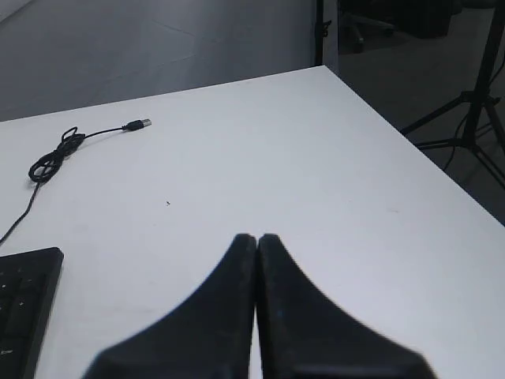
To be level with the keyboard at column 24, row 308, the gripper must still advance 0.147 meters.
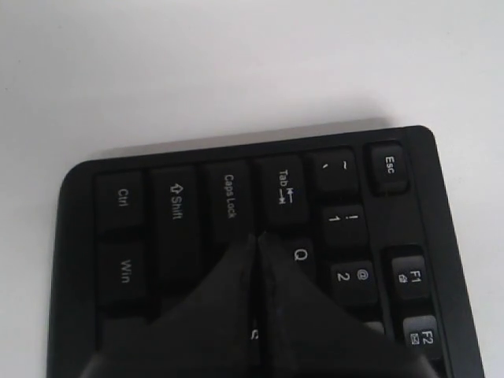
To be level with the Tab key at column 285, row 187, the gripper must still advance 0.025 meters.
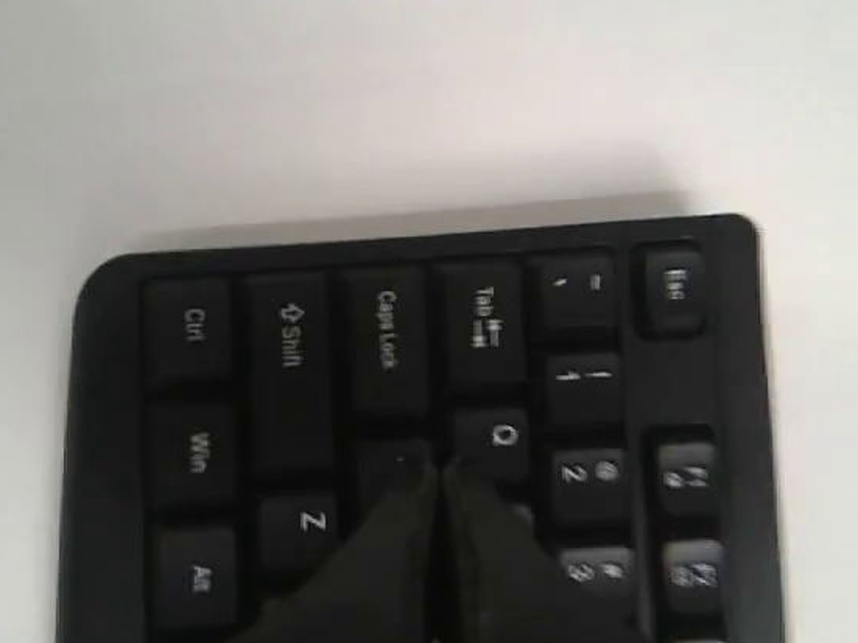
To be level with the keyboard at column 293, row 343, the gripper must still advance 0.040 meters.
